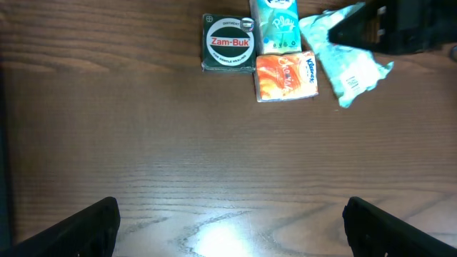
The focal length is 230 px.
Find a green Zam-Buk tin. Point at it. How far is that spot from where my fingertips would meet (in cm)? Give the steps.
Where the fingertips would meet: pixel (228, 211), depth ≈ 9.5 cm
Green Zam-Buk tin: pixel (229, 51), depth ≈ 27.0 cm
Forward = object depth − fingertip depth = 27.0 − 9.5 = 17.5 cm
Right of the fingertips ≈ 0.0 cm
Down from the fingertips ≈ -12.4 cm
Distance = √(forward² + right² + down²) = √(17.5² + 0.0² + (-12.4)²) = 21.4 cm
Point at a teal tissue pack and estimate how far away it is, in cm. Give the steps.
Pixel: (273, 13)
Edges: (256, 28), (298, 23)
Size in pixels = √((298 − 256)² + (28 − 23)²) = 42 px
Actual size ≈ 4.9 cm
Depth = focal length × actual size / size in pixels = 230 × 4.9 / 42 = 26.8 cm
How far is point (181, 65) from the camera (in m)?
0.287
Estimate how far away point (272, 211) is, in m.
0.307
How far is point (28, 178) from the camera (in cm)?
26.9
